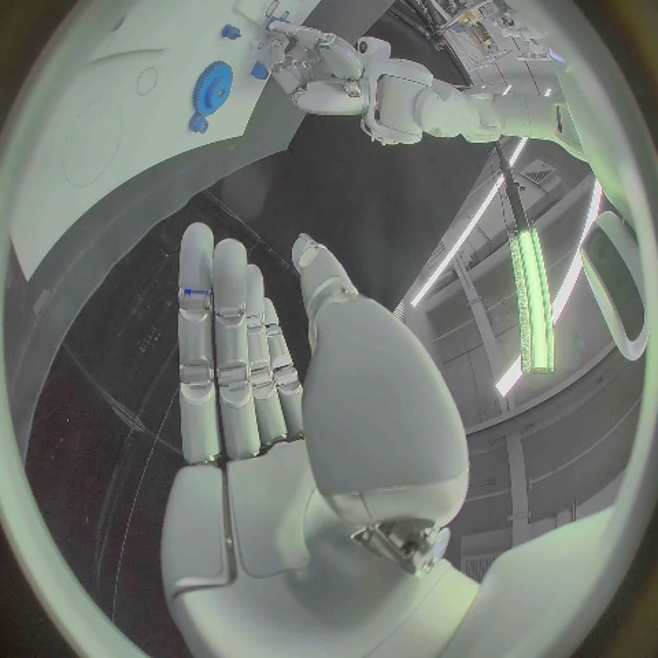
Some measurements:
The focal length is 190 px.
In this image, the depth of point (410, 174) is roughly 95 cm.
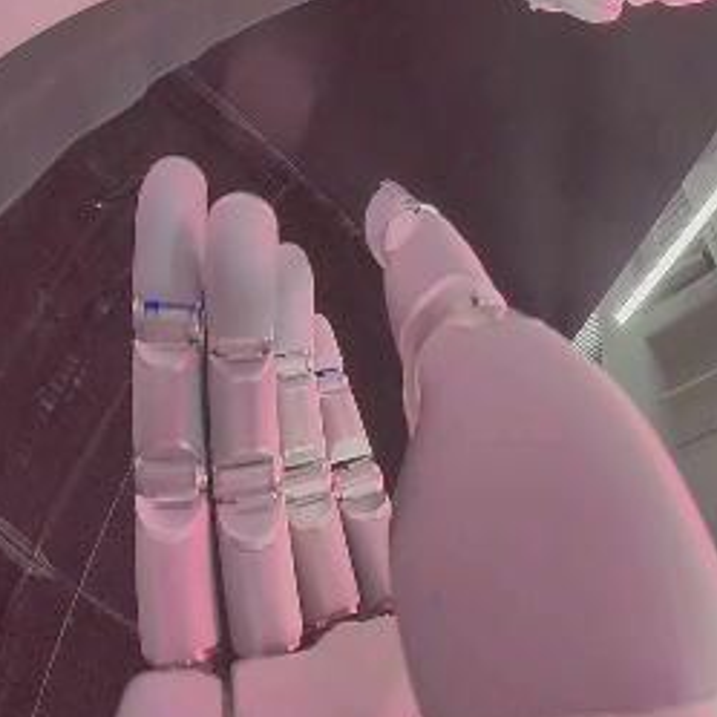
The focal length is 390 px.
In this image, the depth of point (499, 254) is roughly 117 cm.
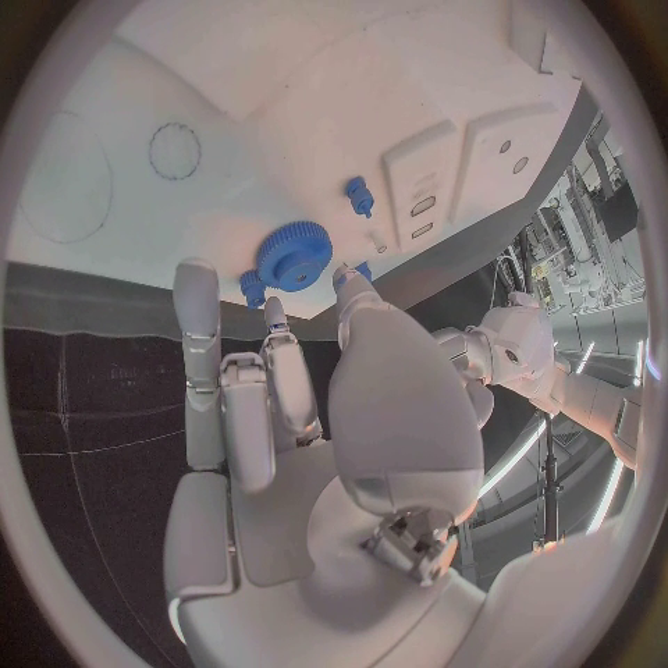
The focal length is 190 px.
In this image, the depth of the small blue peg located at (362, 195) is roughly 10 cm.
